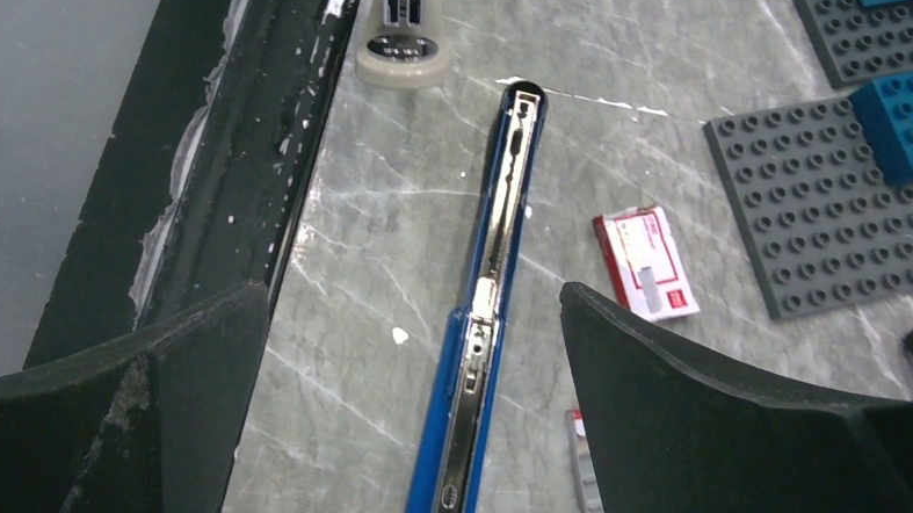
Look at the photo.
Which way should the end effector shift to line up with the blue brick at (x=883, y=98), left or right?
Right.
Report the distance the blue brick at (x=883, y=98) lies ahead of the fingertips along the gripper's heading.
178 mm.
